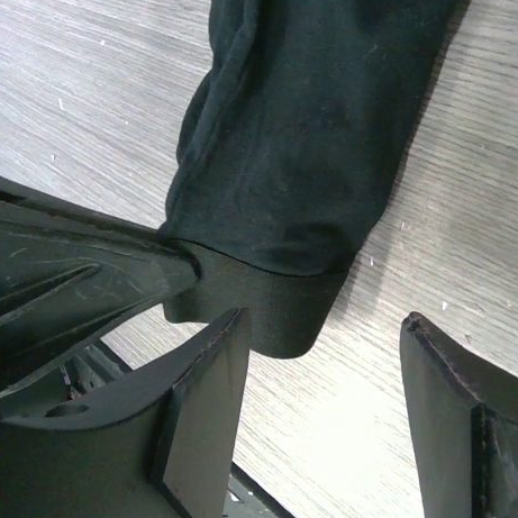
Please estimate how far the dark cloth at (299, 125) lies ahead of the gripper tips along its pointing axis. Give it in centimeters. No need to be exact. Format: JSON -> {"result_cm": 6}
